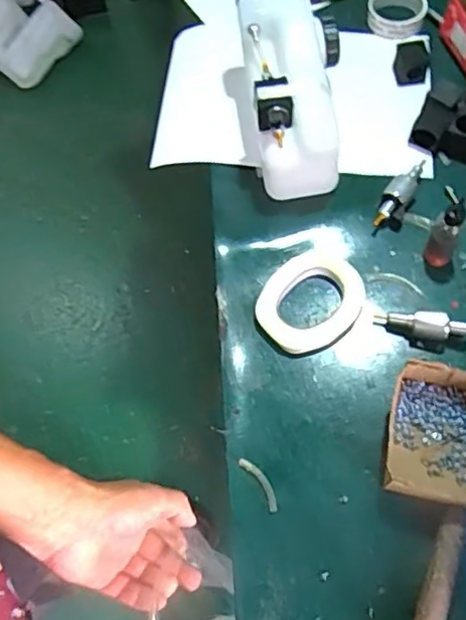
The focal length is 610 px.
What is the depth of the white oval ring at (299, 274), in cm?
73.2
